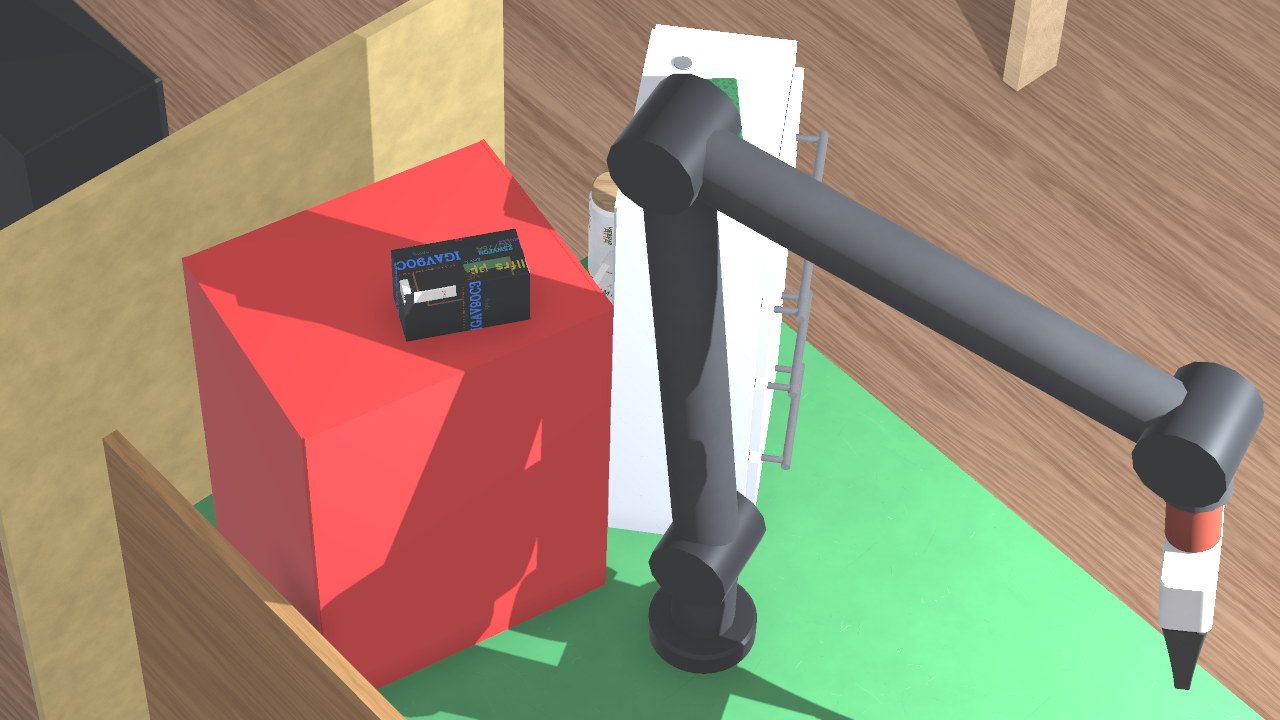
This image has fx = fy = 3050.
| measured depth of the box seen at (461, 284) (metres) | 3.09 |
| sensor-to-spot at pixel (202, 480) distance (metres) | 4.15 |
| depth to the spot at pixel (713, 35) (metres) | 3.36 |
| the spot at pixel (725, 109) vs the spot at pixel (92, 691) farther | spot at pixel (92, 691) |
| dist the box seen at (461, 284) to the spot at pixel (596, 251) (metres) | 0.72 |
